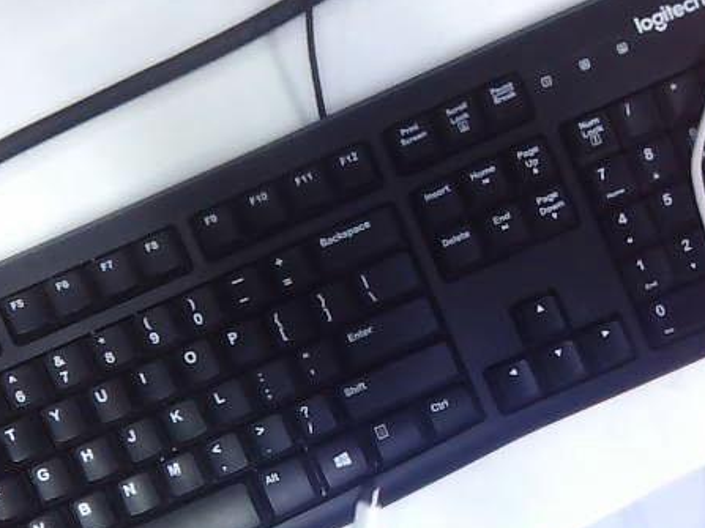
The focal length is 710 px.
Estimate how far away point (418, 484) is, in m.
0.288
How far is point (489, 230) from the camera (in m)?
0.280
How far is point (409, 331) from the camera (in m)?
0.281
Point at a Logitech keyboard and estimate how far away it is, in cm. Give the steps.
Location: (100, 426)
Opposite edges: (197, 177), (349, 519)
Size in pixels = √((349 − 197)² + (519 − 177)²) = 374 px
True size ≈ 15.0 cm
Distance = focal length × true size / size in pixels = 710 × 15.0 / 374 = 28.5 cm
